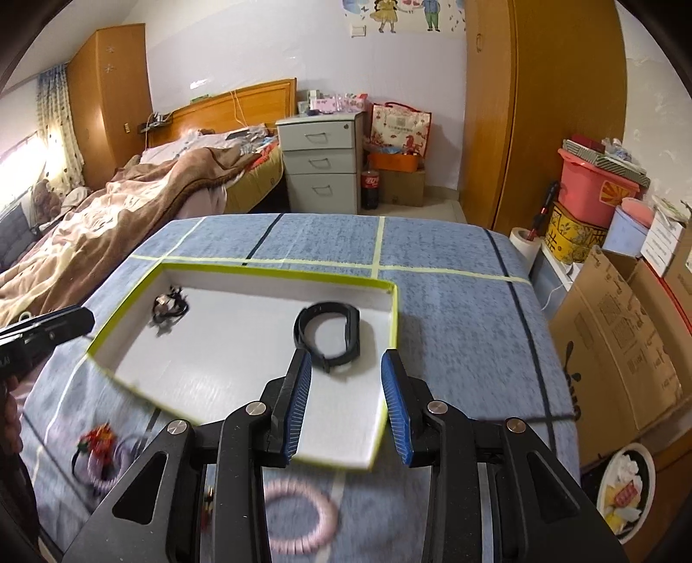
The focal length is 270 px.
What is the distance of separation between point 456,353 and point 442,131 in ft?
5.442

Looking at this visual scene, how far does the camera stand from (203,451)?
6.1 cm

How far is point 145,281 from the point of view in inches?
9.79

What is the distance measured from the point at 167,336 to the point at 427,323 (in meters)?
0.253

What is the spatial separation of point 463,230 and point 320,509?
0.360m

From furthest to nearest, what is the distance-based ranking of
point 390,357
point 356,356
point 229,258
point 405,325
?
point 229,258 → point 405,325 → point 356,356 → point 390,357

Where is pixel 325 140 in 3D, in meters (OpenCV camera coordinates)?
(-0.094, -0.729, 1.149)

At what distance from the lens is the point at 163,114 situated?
1.474 meters

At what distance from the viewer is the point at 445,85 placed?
1164 mm

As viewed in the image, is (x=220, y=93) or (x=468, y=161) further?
(x=220, y=93)

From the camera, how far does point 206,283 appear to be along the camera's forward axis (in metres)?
0.270

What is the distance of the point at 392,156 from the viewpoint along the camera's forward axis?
1.362 meters

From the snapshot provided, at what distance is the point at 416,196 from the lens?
59.45 inches

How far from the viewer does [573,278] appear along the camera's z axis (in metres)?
0.635

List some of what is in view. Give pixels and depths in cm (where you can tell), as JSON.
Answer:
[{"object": "bed", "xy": [143, 195], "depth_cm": 87.4}, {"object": "black wristband", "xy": [327, 334], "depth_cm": 22.3}, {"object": "pink beaded bracelet", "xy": [303, 516]}]

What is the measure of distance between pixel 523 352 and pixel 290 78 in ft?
5.951

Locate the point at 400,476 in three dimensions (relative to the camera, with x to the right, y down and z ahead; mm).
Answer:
(35, 116, 135)

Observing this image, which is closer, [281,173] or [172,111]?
[281,173]
